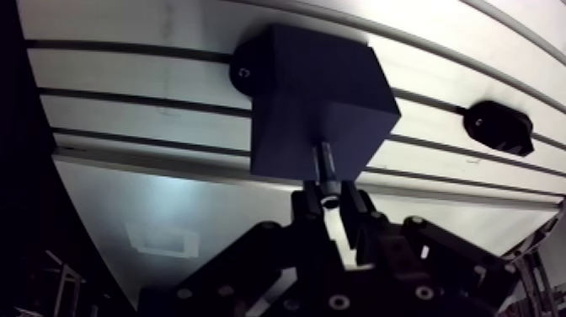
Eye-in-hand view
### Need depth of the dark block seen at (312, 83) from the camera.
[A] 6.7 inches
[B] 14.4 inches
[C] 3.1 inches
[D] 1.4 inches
[A] 6.7 inches

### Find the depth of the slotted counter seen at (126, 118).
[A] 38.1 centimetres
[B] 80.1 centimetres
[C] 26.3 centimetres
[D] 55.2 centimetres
[C] 26.3 centimetres

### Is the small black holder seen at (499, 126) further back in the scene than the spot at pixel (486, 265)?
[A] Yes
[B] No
[A] Yes

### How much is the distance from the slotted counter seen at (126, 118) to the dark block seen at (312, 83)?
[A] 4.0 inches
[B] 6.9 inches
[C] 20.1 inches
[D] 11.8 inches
[B] 6.9 inches

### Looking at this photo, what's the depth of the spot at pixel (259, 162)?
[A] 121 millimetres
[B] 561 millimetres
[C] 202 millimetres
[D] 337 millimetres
[C] 202 millimetres

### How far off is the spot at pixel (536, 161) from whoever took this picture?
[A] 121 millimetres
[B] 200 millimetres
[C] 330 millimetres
[C] 330 millimetres

